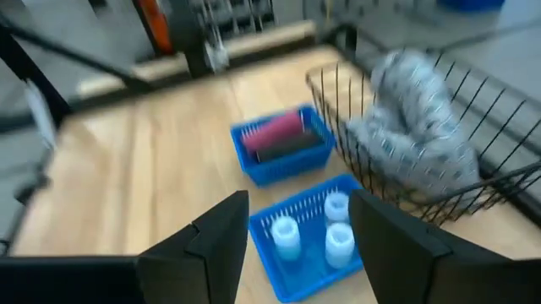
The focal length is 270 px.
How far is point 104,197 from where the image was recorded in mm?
487

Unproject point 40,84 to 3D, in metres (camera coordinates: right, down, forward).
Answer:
(-0.550, -0.165, 0.638)

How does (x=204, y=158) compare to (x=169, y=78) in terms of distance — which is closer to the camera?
(x=204, y=158)

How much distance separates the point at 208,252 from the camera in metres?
0.061

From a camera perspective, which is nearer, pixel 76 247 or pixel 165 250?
pixel 165 250

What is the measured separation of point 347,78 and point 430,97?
0.321 meters

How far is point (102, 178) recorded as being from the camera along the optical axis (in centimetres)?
52.2

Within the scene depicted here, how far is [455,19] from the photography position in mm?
2652

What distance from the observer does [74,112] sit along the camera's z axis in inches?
27.46

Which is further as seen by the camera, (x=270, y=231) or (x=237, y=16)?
(x=237, y=16)

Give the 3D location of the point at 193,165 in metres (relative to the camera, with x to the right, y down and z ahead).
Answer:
(-0.152, 0.023, 0.513)

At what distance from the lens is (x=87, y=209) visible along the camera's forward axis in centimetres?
47.3

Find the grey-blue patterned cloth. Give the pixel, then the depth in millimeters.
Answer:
(415, 127), 334 millimeters

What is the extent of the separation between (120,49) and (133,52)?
201mm

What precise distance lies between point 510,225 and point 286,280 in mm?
305

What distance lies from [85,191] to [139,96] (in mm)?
298

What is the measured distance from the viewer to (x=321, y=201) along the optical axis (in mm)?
379

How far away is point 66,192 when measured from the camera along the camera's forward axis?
508mm
